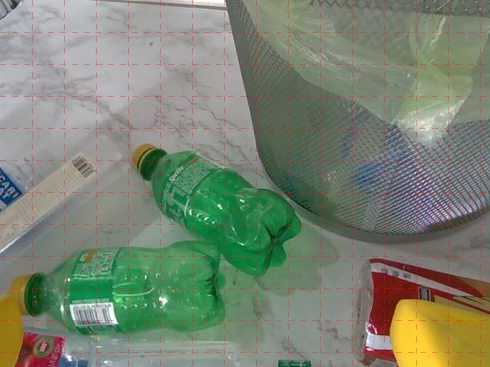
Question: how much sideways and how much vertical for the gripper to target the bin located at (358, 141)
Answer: 8.1 centimetres right, 0.2 centimetres up

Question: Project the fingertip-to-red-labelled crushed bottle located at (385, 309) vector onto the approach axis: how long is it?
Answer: approx. 9.0 centimetres

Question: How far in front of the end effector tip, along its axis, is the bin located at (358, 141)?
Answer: approx. 12.3 centimetres

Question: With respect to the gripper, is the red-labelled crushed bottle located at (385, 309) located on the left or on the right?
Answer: right

